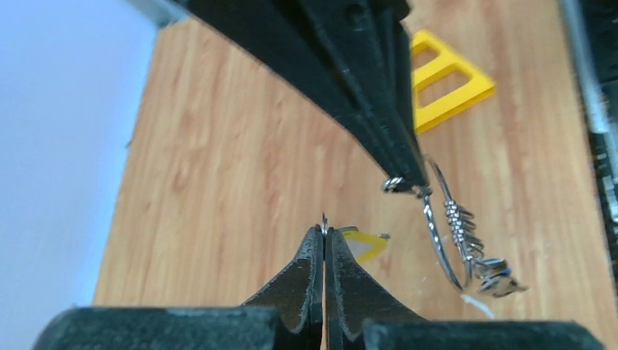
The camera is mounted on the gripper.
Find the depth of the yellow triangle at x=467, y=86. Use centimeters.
Depth: 42.8 cm.
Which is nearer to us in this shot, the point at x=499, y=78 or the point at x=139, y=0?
The point at x=499, y=78.
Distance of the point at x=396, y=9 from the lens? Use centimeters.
Around 17.9 cm.
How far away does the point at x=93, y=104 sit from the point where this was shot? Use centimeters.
Roughly 72.4 cm.
